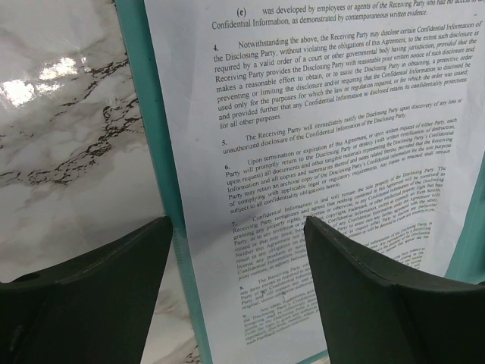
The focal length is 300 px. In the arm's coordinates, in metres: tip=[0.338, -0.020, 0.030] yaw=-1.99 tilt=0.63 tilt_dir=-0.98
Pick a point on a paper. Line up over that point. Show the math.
Paper: at (336, 111)
Going straight down, the gripper lands at: (222, 211)
Offset right in the image ≈ 0.068 m
Offset up in the image ≈ 0.050 m
Image right, in the arm's axes = (cos(yaw), sin(yaw)) = (cos(-1.99), sin(-1.99)) = (-0.407, -0.913)
Image up, in the arm's axes = (-sin(yaw), cos(yaw)) = (0.913, -0.407)
Move = offset right × image right + offset up × image up = 0.068 × (-0.407, -0.913) + 0.050 × (0.913, -0.407) = (0.018, -0.082) m
Goal = tip + move = (0.338, -0.020) + (0.018, -0.082) = (0.356, -0.102) m
Distance to move = √(0.018² + (-0.082)²) = 0.084 m
Lined up before the move (within 0.02 m)? 0.084 ≥ 0.02, so no
